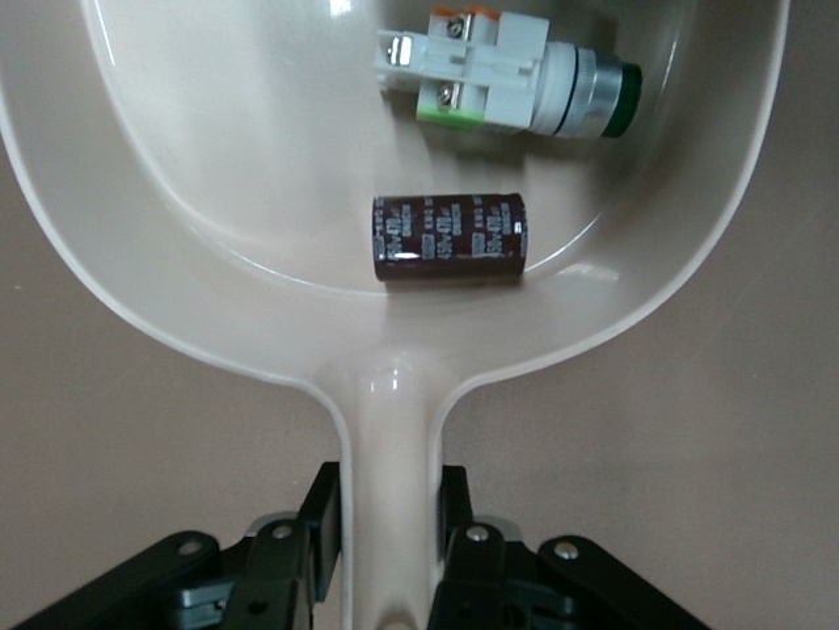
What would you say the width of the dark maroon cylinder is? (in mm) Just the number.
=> 28
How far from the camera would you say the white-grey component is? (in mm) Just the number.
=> 160
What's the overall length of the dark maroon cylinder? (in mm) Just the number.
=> 51
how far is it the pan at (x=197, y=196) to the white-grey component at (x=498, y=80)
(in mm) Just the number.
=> 111
